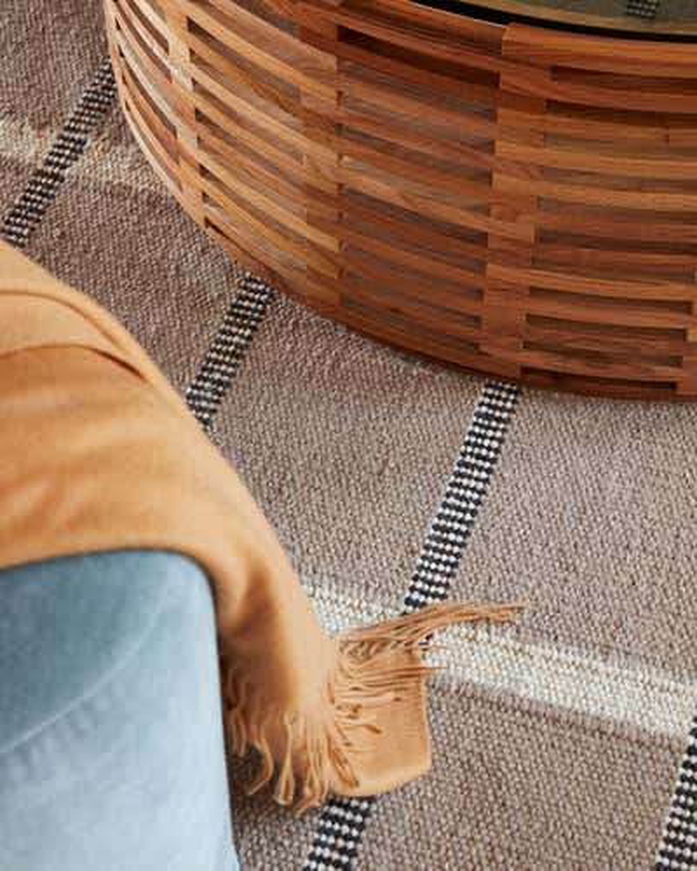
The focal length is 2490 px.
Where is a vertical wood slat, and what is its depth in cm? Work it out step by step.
Pixel: (502, 249)
Edge pixels: (502, 375), (509, 75)
Size in the image = √((509 - 502)² + (375 - 75)²) = 300 px
Real size ≈ 30.0 cm
Distance = focal length · real size / size in the image = 2490 · 30.0 / 300 = 249.0 cm
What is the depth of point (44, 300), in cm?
190.6
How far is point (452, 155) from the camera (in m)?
2.373
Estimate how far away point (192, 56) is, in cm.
251.7
